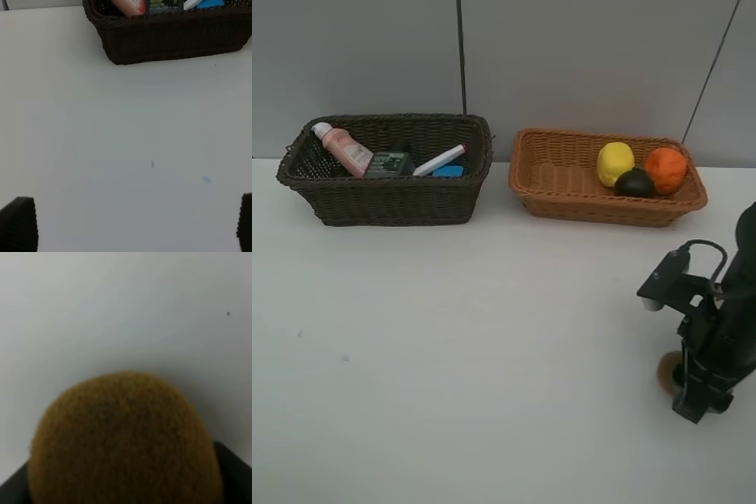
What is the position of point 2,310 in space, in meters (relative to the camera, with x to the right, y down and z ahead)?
(-0.043, -0.024, 0.111)

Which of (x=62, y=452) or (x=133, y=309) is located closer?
(x=62, y=452)

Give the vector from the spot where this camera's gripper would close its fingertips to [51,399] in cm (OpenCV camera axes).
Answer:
(-3.2, -2.3, 0.6)

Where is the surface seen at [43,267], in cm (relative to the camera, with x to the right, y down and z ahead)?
(-2.7, -3.7, 10.6)

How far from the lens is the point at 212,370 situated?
12.3 cm

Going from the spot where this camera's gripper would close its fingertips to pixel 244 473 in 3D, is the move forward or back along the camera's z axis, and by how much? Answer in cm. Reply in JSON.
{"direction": "back", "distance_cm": 2.8}

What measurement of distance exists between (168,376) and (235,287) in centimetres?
3.9

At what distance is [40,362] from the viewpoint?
11.9 centimetres

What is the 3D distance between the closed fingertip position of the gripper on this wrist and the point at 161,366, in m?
0.038

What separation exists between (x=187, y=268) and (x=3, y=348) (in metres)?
0.071

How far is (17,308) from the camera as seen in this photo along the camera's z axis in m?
0.111

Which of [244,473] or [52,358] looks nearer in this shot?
[244,473]

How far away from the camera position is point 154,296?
0.111m

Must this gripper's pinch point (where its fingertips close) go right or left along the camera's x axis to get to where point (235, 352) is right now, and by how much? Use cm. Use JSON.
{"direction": "right", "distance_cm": 3.8}

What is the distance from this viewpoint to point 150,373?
121mm

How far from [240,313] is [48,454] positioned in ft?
0.264

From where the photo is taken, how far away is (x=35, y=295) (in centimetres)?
11.0

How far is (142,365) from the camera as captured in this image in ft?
0.396

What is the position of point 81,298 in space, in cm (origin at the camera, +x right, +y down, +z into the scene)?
(-1.5, -2.8, 11.0)

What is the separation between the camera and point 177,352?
11.9 centimetres

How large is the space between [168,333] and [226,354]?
2.3cm

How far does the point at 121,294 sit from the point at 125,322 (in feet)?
0.034

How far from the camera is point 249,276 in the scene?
0.109 meters

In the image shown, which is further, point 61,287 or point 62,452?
point 61,287

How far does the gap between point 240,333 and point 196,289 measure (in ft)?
0.077
